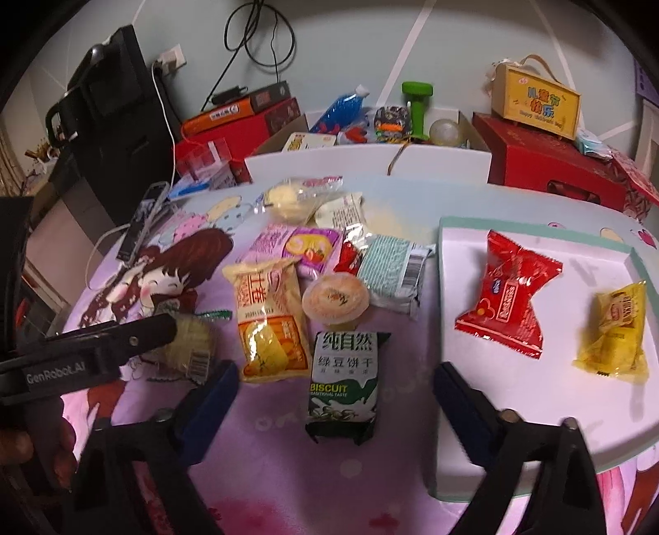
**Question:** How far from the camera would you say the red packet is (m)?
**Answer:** 0.145

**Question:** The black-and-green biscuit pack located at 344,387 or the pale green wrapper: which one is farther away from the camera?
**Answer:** pale green wrapper

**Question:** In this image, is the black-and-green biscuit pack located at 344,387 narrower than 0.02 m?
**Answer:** No.

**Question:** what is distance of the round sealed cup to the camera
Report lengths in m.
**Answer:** 0.180

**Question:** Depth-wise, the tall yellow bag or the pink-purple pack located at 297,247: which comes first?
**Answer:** tall yellow bag

